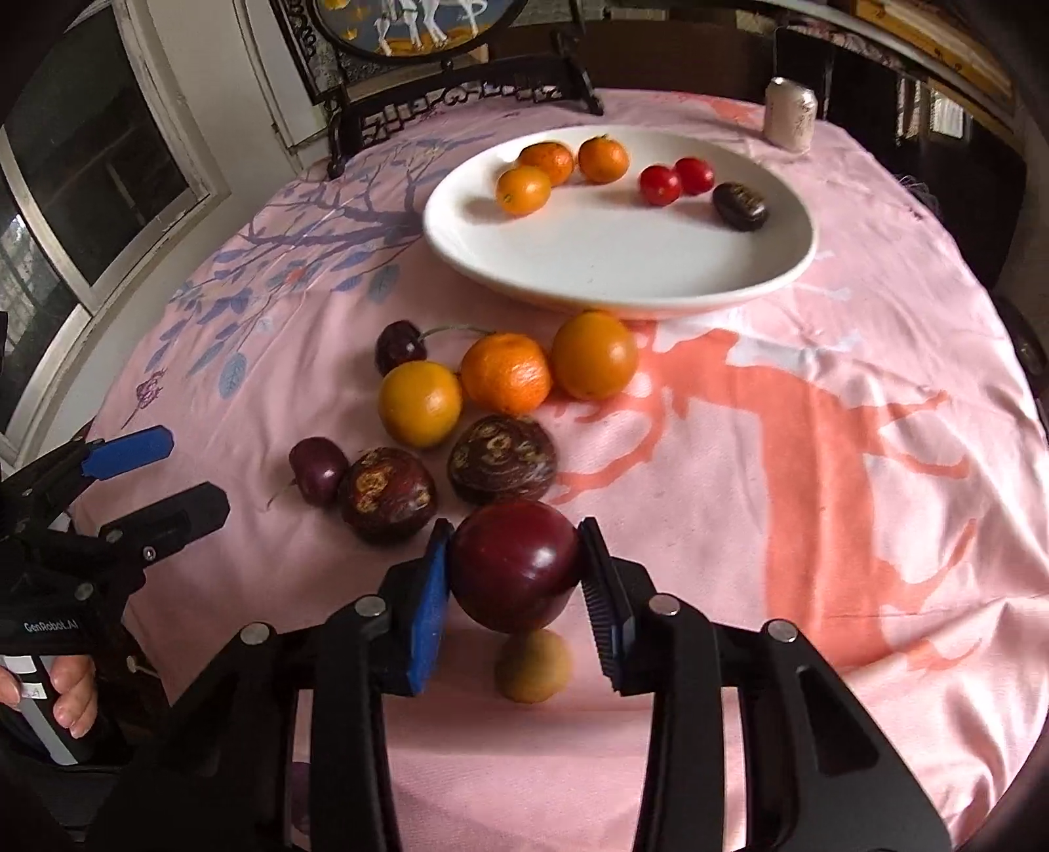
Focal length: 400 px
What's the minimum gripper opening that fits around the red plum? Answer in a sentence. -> That'd be about 3.7 cm.
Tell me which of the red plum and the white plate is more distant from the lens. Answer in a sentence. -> The white plate is the farther one.
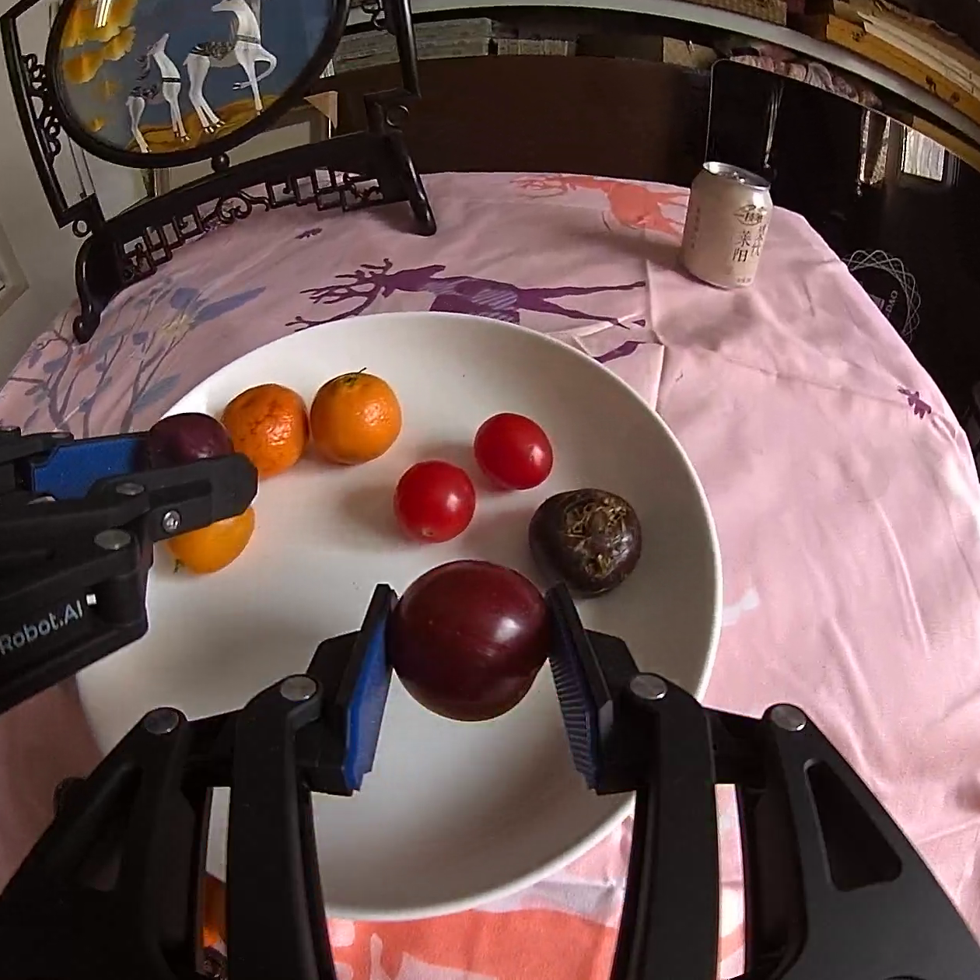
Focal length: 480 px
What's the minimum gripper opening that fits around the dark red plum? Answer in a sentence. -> That'd be about 3.7 cm.
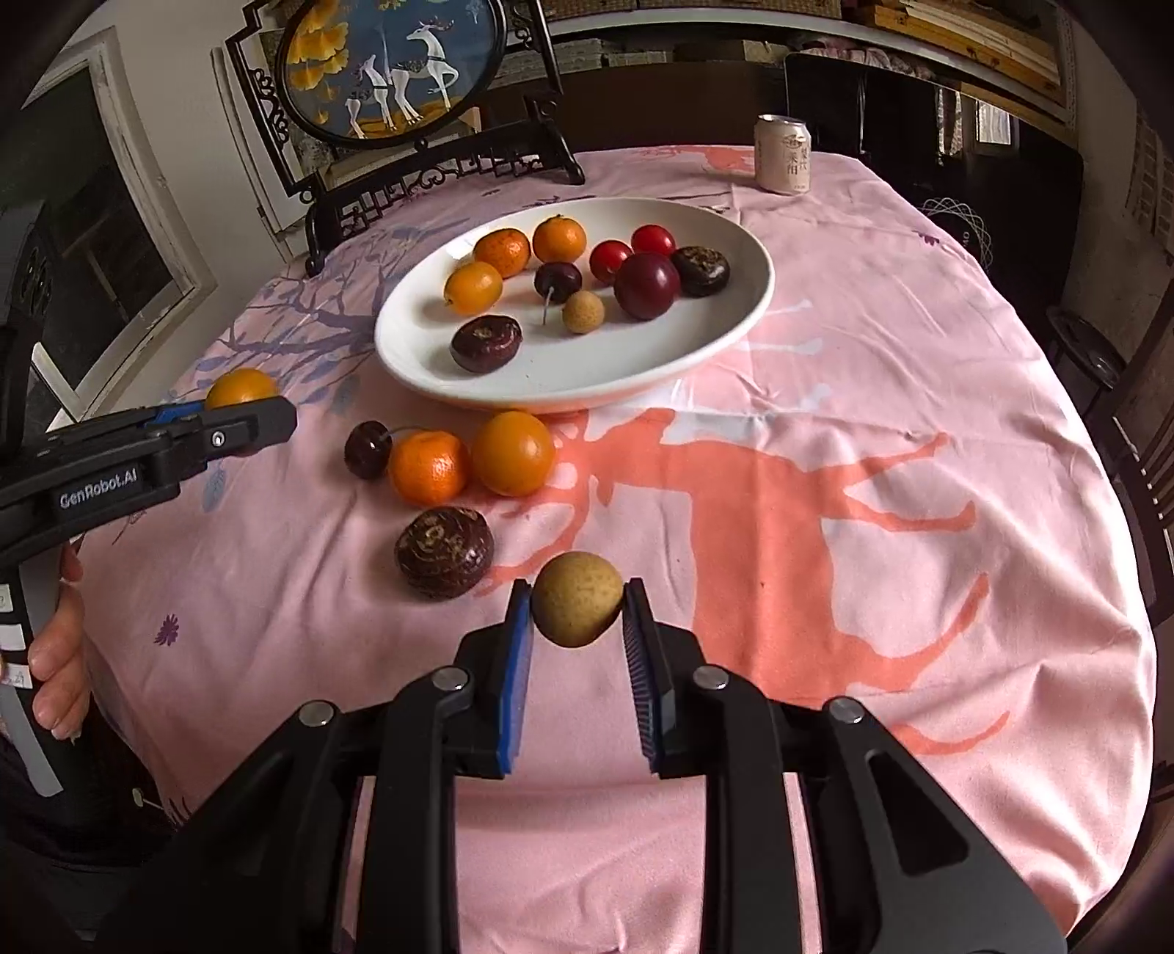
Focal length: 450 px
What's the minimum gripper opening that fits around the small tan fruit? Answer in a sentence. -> That'd be about 2.6 cm.
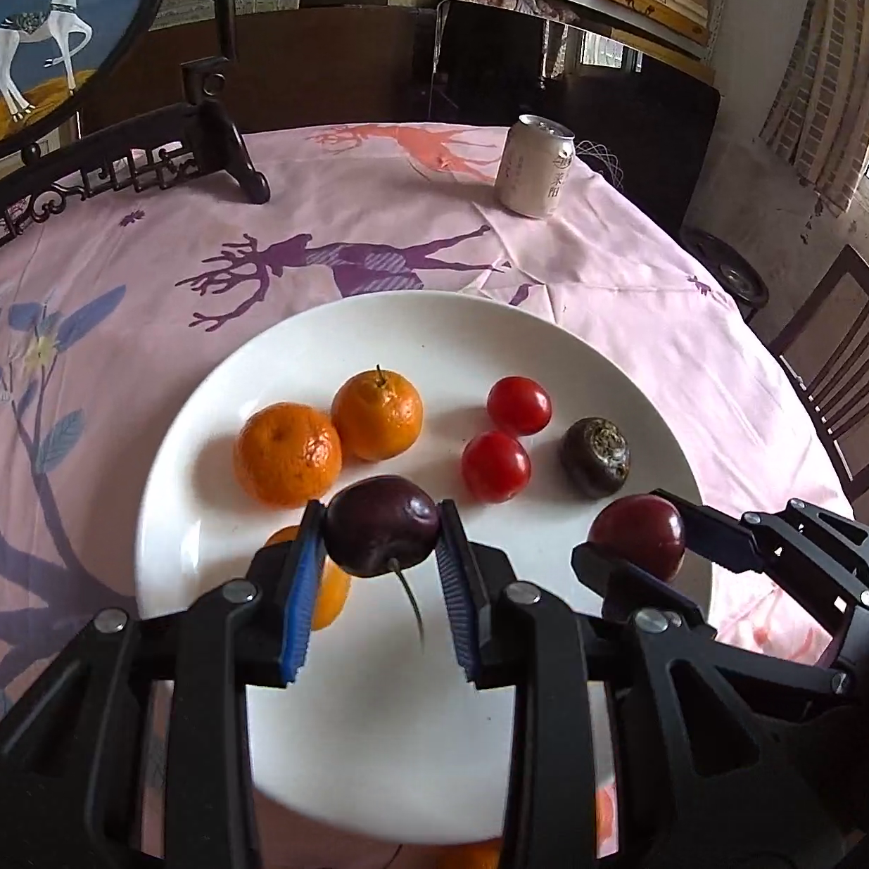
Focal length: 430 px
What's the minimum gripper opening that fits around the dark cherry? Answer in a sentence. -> That'd be about 3.1 cm.
